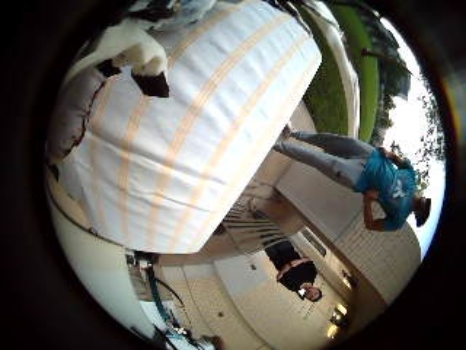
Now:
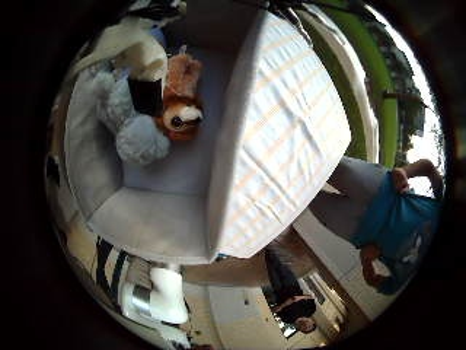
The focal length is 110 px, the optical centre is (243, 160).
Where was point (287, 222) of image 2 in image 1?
[223, 207]
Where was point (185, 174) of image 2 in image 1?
out of view
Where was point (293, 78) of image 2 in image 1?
out of view
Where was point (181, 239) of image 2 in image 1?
out of view
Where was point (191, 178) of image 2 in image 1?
out of view
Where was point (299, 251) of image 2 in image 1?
[289, 210]
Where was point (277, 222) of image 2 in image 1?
[199, 212]
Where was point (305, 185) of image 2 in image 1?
[225, 141]
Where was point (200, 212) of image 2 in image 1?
out of view
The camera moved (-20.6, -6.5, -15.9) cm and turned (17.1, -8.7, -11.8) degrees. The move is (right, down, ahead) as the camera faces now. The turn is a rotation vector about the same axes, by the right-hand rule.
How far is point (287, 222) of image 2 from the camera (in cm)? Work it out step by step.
Same point in image 1: (223, 207)
Lens distortion: too large to triangulate
Depth ≈ 36.2 cm
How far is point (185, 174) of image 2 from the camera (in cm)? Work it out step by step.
Same point in image 1: out of view, so can't triangulate
Depth ≈ 20.5 cm
